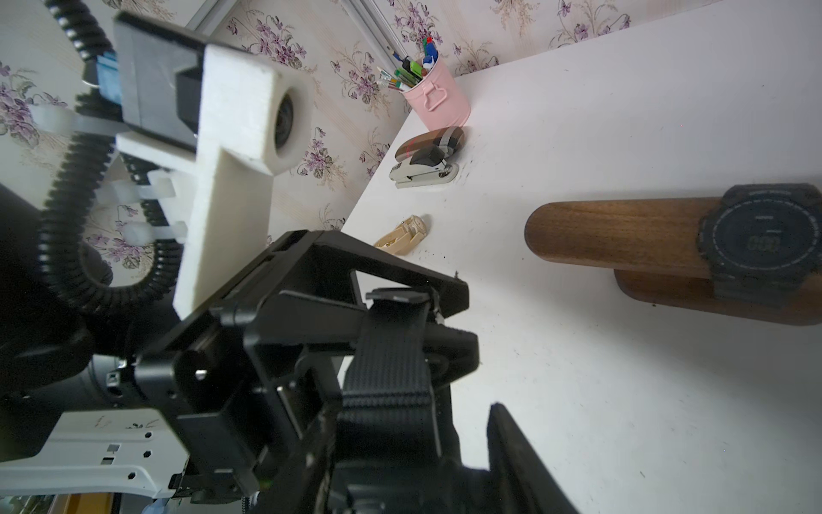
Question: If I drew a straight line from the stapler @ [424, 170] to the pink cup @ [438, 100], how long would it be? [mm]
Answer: Around 117mm.

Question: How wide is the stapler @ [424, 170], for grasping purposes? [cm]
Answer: Around 6.8cm.

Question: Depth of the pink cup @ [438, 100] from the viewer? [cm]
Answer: Around 52.0cm.

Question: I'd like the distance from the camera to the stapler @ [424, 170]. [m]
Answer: Around 0.528m.

